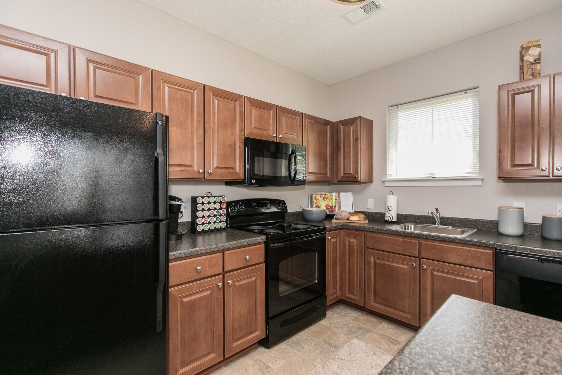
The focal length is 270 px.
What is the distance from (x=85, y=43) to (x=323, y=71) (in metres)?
2.43

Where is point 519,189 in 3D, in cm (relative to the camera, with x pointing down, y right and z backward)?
(2, 205, -227)

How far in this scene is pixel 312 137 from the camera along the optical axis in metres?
3.05

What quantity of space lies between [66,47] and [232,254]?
1.60 meters

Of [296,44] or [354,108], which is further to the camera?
[354,108]

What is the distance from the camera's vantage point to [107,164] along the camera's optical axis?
1.30 m

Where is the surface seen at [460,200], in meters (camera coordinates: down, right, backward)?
(0.12, 1.75, -2.58)

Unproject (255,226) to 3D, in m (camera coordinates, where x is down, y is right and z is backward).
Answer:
(0.38, -0.24, -2.58)

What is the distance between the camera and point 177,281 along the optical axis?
1.62 m

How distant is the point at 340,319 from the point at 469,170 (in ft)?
6.30

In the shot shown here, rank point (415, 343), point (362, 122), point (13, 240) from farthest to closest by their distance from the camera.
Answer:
point (362, 122), point (13, 240), point (415, 343)

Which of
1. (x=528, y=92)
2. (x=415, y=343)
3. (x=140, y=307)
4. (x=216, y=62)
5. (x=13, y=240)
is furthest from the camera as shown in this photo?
(x=216, y=62)

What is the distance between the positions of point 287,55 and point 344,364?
9.64 feet

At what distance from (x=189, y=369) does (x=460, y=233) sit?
245 cm

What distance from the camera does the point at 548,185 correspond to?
2135 millimetres

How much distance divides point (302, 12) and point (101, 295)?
7.86ft

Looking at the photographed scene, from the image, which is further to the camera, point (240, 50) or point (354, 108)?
point (354, 108)

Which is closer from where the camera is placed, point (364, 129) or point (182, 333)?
point (182, 333)

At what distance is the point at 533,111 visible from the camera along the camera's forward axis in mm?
1969

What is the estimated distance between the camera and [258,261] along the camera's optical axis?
6.73ft

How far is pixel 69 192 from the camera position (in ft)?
3.93

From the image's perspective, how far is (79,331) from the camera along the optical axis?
123 centimetres

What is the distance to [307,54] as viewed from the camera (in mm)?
2867
